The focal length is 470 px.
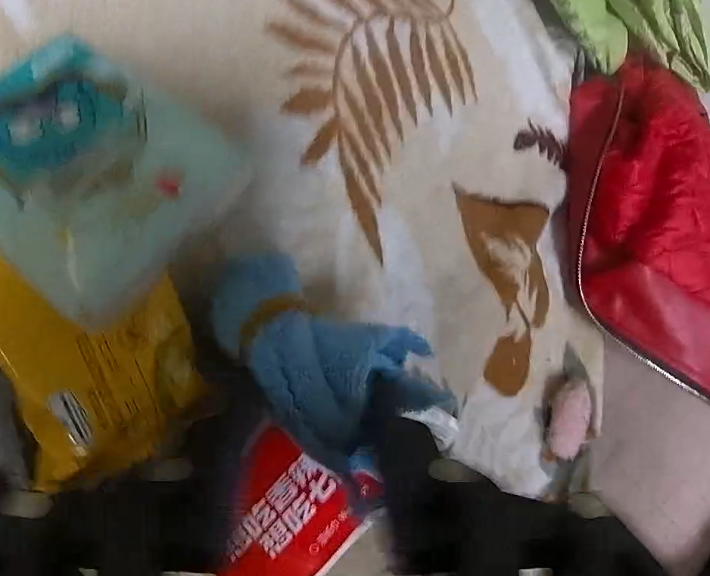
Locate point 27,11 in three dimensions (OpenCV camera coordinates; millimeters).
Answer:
(-99, -86, 99)

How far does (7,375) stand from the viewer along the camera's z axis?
87 millimetres

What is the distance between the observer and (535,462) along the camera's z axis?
0.298 m

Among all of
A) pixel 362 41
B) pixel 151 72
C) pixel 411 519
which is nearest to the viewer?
pixel 411 519

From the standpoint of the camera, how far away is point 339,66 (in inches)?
7.48

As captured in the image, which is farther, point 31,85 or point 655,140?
point 655,140

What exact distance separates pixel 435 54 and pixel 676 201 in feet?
0.688

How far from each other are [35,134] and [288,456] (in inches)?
4.28

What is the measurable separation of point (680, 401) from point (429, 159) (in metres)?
0.293

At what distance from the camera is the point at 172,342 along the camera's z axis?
0.112 metres

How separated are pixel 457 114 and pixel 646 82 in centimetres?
22.9

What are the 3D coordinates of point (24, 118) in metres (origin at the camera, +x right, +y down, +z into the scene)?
(-0.076, -0.040, 0.084)

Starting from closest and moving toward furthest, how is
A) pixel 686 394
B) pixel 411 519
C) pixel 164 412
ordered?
pixel 411 519 → pixel 164 412 → pixel 686 394

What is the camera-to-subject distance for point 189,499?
3.05 inches

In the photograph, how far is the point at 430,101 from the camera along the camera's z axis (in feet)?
0.770

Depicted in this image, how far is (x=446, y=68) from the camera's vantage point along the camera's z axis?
24.7cm

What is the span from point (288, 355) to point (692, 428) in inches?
14.60

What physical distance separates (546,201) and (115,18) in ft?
0.944

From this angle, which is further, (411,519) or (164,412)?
(164,412)

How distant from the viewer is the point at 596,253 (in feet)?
1.039

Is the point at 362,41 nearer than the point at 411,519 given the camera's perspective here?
No

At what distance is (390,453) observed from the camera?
0.091m

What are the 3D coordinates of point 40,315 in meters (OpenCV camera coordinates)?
(-0.072, 0.007, 0.090)
